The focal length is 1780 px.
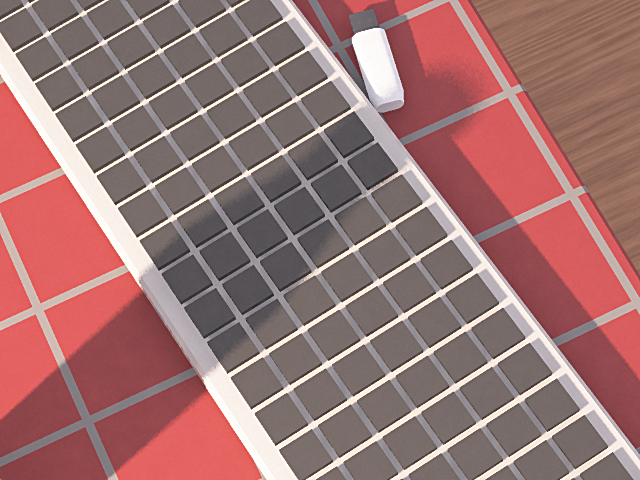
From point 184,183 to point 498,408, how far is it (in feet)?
0.56

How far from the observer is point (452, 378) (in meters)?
0.73

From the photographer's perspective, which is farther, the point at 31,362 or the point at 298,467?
the point at 31,362

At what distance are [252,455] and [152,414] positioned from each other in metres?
0.05

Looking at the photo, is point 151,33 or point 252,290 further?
point 151,33

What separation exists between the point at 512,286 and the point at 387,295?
2.19 inches

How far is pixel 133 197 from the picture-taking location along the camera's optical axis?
30.74 inches

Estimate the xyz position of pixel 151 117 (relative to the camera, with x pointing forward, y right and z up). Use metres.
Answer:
(0.794, -0.075, 0.055)

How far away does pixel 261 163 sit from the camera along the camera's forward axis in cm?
78.3

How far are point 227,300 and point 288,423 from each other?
0.206ft

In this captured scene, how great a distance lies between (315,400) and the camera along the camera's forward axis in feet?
2.40

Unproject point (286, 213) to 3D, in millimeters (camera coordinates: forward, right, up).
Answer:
(769, -14, 11)

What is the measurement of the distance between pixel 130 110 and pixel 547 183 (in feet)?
0.62

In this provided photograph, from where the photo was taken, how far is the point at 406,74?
0.81 metres

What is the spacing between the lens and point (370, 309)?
0.75m

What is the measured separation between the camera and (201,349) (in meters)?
0.75

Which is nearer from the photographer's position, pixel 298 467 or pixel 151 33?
pixel 298 467

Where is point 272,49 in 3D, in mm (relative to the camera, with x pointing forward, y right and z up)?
(804, -21, 86)

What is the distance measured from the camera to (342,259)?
757 mm

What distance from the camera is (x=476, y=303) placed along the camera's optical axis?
0.74 meters
